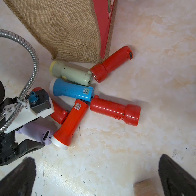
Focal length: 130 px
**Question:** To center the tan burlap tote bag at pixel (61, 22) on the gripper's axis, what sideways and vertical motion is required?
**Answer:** The move is 7.8 cm left and 9.0 cm up.

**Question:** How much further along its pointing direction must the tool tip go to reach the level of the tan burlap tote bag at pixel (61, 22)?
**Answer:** I'd say 24.3 cm.

